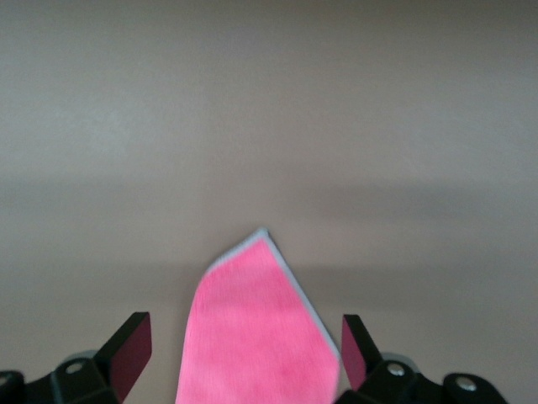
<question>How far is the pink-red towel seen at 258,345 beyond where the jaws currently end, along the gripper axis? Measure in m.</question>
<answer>0.111 metres.</answer>
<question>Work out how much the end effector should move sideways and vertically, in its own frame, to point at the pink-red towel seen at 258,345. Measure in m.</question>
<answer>Right by 0.001 metres and down by 0.077 metres.</answer>
